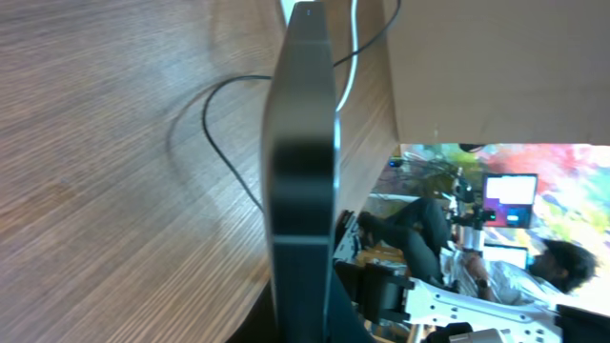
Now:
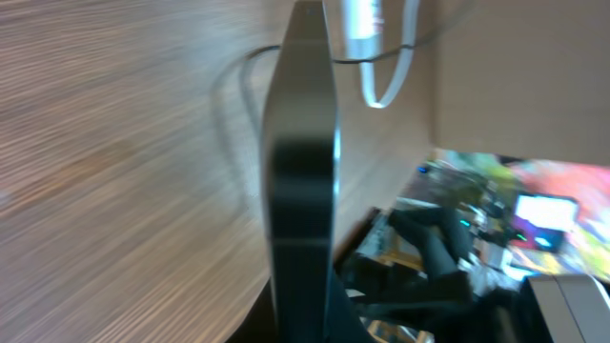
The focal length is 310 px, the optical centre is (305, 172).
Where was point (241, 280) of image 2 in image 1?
[213, 306]
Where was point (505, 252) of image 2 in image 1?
[482, 233]
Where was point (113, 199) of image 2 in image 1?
[56, 246]
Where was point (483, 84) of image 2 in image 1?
[435, 78]
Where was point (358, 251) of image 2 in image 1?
[335, 256]
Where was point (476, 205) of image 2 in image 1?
[448, 192]
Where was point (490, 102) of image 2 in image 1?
[443, 94]
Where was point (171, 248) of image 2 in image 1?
[129, 286]
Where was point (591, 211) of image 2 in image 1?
[551, 183]
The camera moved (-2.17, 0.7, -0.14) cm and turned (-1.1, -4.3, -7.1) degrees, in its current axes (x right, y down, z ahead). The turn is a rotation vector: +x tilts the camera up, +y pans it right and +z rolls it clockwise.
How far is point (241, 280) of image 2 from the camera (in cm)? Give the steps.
Match in image 1: (213, 306)
Lens distortion: small
With the camera's turn undone = (213, 306) rotated by (1.1, 4.3, 7.1) degrees = (223, 286)
Disparity in x = 223 - 241 = -18 px
Pixels from centre = 223 - 305 = -82 px
Depth = (focal length · move right - pixels from centre · move ahead) / disparity = (310 · (-2.17) - (-82) · (-0.14)) / (-18) = (-672.7 - 11.48) / (-18) = -684.18 / (-18) = 38.0 cm
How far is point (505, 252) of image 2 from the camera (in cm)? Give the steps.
Match in image 1: (482, 233)
Lens distortion: small
With the camera's turn undone = (482, 233) rotated by (1.1, 4.3, 7.1) degrees = (504, 253)
Disparity in x = 504 - 505 = -1 px, too small to triangulate
Depth by eye ≈ 191.5 cm
